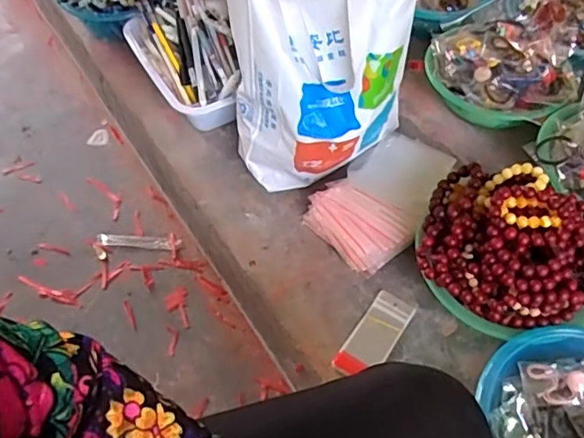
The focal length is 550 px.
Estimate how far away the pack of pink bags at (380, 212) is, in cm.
78.5
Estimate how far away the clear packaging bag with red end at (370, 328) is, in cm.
69.4
